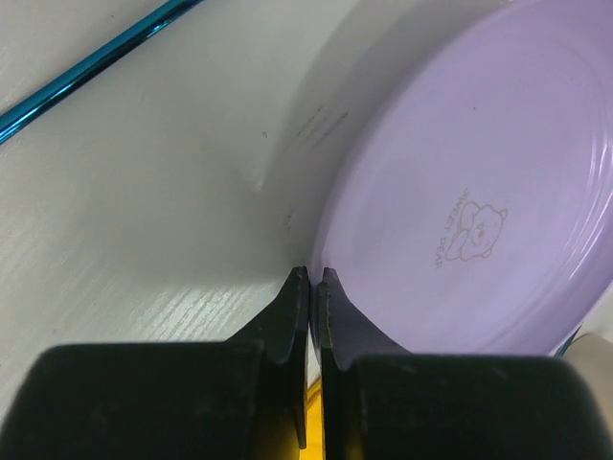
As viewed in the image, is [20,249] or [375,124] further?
[375,124]

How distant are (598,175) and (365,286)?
0.473ft

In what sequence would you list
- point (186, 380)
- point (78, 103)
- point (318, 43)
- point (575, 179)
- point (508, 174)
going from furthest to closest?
point (575, 179) > point (508, 174) > point (318, 43) > point (78, 103) > point (186, 380)

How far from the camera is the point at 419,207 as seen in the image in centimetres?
15.8

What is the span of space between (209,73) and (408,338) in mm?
152

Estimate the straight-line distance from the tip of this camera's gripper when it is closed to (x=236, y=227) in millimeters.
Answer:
37

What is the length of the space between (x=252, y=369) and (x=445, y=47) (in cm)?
14.1

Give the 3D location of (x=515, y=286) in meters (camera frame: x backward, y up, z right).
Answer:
(-0.210, -0.031, 0.116)

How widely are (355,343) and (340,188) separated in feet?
0.257

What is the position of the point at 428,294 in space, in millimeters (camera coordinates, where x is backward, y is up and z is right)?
(-183, -31, 58)

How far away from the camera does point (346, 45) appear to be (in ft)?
0.419

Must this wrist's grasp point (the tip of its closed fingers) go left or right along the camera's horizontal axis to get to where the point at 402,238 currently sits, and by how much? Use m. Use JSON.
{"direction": "right", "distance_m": 0.038}

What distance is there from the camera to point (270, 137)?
129 mm

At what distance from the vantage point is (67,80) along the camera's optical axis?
0.323 feet

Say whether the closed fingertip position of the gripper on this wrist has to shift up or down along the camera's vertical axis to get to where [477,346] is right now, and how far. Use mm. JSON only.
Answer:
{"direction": "down", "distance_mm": 48}

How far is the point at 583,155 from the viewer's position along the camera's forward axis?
0.613 feet

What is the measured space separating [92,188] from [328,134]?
0.262ft

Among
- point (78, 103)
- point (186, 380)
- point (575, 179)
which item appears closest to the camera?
point (186, 380)

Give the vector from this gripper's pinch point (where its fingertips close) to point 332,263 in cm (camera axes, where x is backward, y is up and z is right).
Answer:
(-0.4, 0.6, 0.8)

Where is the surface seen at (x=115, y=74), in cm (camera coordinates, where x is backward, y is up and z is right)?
(-10.4, 4.4, -5.5)

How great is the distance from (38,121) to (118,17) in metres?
0.035

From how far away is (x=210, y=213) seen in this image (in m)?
0.131

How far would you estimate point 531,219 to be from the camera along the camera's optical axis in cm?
19.2

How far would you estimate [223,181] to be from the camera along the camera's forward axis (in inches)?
5.06

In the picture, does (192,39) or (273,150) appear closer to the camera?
(192,39)

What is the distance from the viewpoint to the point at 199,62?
111 mm

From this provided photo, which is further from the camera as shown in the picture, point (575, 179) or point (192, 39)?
point (575, 179)
